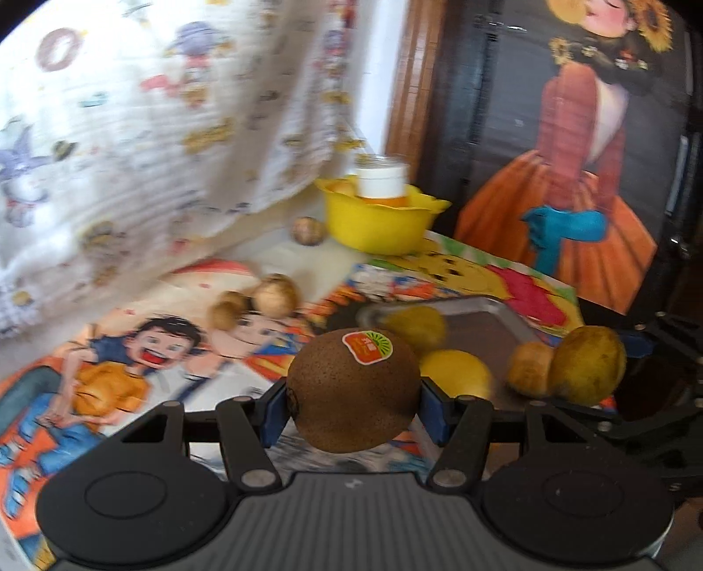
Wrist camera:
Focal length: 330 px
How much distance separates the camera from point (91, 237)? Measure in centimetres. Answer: ~18 centimetres
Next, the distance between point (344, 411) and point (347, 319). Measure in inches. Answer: ~10 inches
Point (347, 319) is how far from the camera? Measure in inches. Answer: ~14 inches
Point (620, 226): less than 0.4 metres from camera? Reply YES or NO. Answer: NO
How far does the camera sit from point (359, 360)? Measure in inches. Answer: ~5 inches
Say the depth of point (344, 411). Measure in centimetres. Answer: ~12 centimetres
